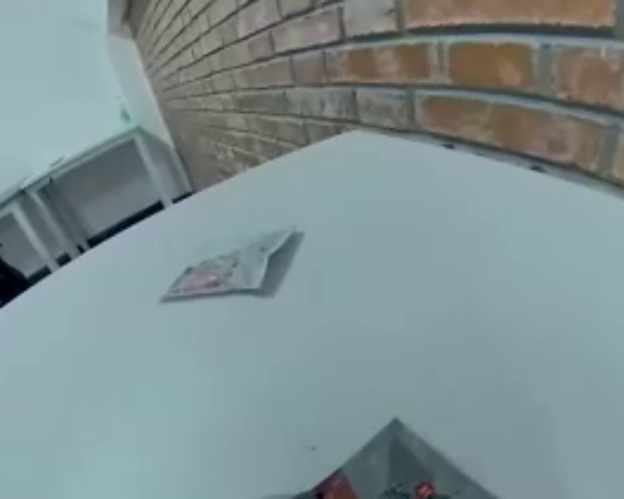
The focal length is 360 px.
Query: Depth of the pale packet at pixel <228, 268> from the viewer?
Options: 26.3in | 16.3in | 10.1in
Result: 10.1in
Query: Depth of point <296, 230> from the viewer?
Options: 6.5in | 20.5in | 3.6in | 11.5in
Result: 11.5in
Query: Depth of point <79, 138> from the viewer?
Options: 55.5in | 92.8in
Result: 92.8in
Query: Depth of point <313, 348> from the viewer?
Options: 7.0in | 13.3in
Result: 7.0in
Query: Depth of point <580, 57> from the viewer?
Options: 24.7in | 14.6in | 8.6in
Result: 8.6in
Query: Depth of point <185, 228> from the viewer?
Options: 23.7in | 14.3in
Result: 14.3in
